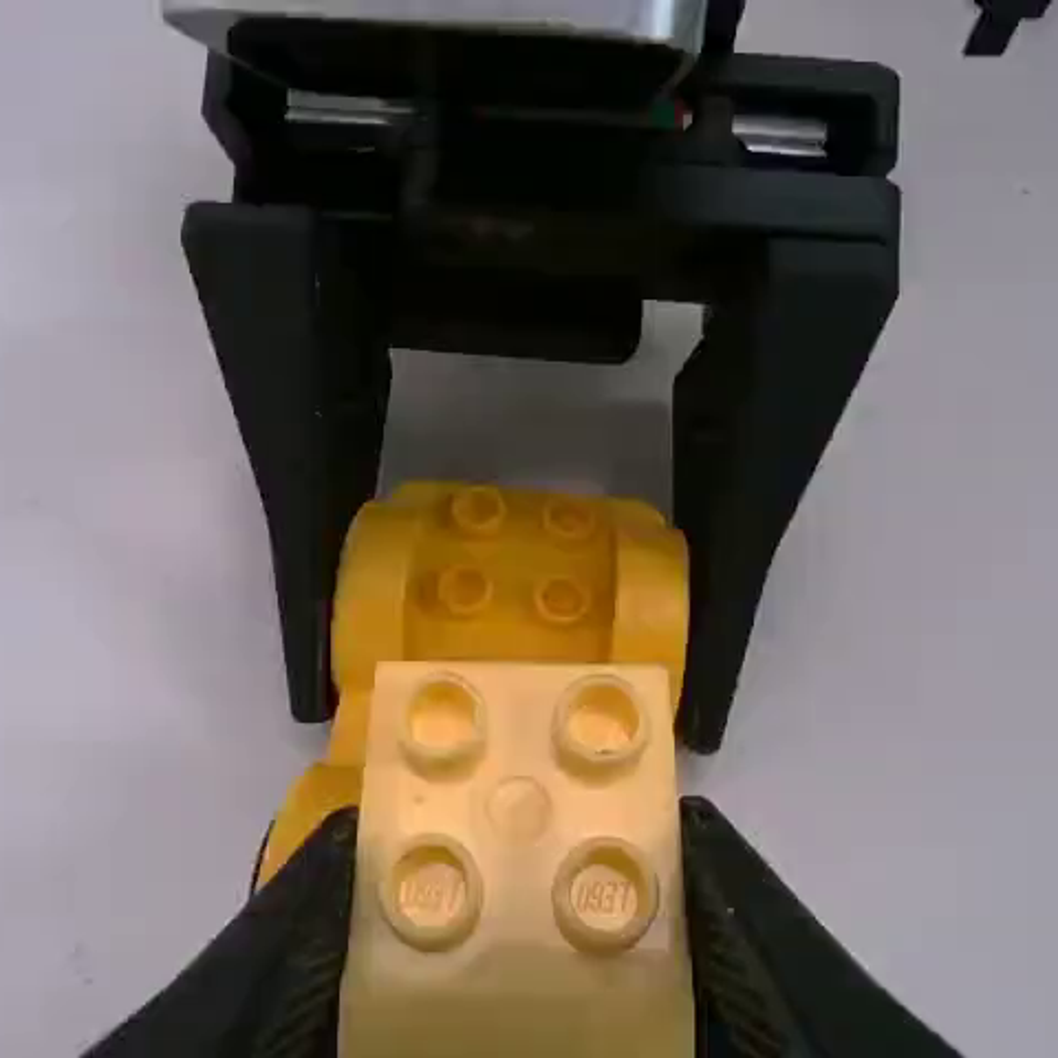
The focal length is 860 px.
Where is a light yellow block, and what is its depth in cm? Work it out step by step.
Pixel: (521, 891)
Opposite edges: (358, 859), (679, 859)
Size in the image = 679 - 358 = 321 px
Actual size: about 3.1 cm
Depth = focal length * actual size / size in the image = 860 * 3.1 / 321 = 8.3 cm
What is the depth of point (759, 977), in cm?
6.0
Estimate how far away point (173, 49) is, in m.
0.279
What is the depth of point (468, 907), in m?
0.077
